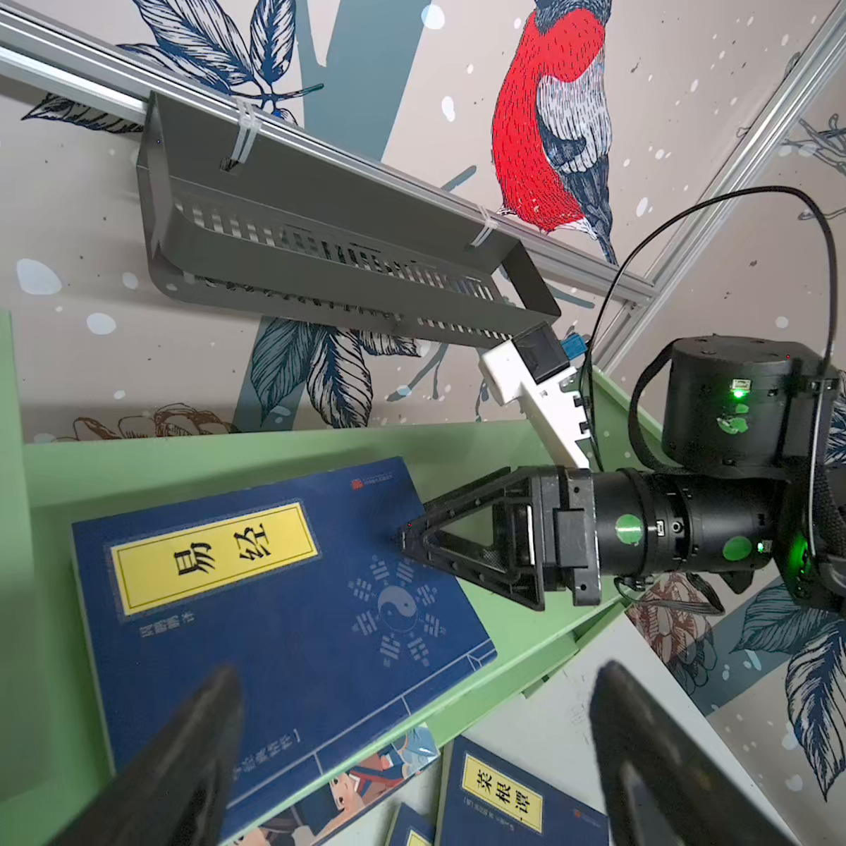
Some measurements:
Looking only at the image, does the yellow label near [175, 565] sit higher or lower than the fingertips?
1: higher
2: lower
1
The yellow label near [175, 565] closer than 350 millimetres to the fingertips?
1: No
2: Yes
2
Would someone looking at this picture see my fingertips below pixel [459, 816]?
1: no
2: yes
1
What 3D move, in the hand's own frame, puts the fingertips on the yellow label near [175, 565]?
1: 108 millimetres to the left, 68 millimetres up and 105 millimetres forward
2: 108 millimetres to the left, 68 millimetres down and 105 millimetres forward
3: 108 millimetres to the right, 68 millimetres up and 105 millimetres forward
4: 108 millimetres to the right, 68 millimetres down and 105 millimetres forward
2
